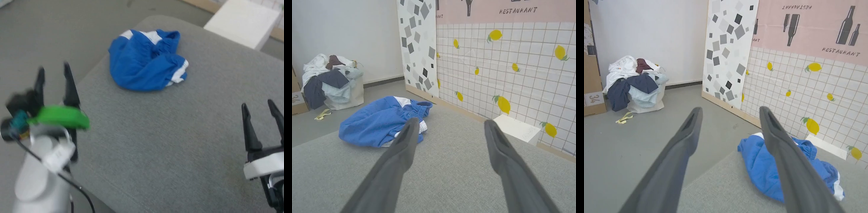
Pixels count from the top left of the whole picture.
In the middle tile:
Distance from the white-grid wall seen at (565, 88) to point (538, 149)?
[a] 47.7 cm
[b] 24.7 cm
[a]
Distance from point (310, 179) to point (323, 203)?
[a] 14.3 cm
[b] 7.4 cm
[b]
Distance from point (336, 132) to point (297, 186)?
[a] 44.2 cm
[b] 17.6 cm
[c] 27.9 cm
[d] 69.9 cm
[b]
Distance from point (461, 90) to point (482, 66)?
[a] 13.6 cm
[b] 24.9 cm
[b]
